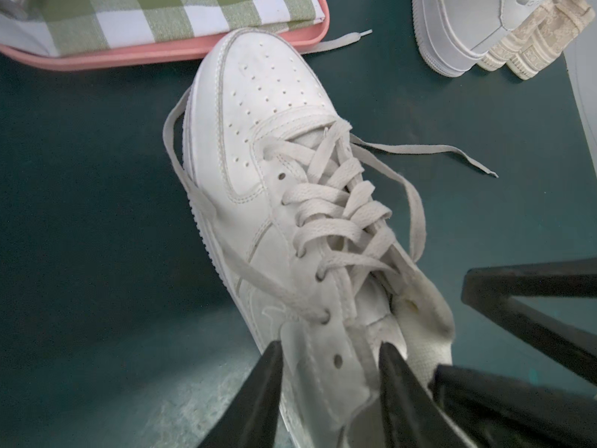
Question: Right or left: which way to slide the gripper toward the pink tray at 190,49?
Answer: left

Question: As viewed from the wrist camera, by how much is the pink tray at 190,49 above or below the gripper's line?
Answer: 4in up

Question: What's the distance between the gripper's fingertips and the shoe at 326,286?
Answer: 1in

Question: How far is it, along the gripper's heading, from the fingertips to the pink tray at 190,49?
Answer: 5in

